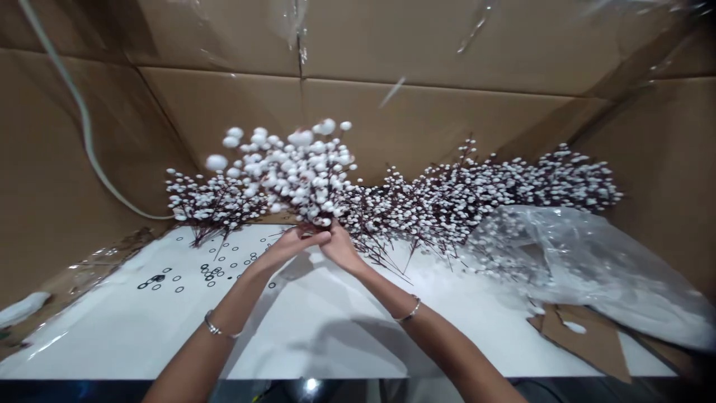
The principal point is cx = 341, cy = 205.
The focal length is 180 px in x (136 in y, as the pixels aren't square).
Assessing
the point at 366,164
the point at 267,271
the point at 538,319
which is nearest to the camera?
the point at 267,271

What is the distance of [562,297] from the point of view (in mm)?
285

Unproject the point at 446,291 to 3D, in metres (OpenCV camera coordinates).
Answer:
(0.225, 0.246, 0.379)

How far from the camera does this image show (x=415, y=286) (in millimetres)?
382

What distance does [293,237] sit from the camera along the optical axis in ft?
0.962

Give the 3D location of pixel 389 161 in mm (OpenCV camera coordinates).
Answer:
(167, -204, 619)

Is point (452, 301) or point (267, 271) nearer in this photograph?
point (267, 271)

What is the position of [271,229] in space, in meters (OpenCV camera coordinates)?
(-0.209, 0.096, 0.520)

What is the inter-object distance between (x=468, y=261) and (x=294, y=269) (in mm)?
440

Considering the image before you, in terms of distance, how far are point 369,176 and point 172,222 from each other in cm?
62.8

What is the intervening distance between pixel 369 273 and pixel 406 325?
0.103 meters

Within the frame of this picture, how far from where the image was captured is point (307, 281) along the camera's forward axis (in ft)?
1.252

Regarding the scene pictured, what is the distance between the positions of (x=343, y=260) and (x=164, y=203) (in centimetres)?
51.7

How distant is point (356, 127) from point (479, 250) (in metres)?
0.594

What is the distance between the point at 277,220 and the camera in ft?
1.796

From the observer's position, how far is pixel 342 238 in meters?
0.302

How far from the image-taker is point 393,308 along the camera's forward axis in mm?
264

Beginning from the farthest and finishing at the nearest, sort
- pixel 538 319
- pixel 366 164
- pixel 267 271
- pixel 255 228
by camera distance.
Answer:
pixel 366 164 > pixel 255 228 > pixel 538 319 > pixel 267 271

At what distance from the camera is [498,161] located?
0.565 m

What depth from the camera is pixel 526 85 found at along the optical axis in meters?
0.428

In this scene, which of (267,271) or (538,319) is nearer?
(267,271)

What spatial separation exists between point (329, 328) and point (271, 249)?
0.708 ft

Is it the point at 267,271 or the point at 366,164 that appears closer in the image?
the point at 267,271
